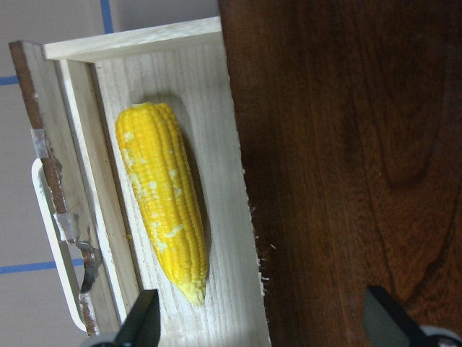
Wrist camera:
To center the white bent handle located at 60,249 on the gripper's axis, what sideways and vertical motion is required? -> left by 163 mm, then down by 22 mm
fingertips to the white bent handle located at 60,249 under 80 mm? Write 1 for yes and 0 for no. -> 0
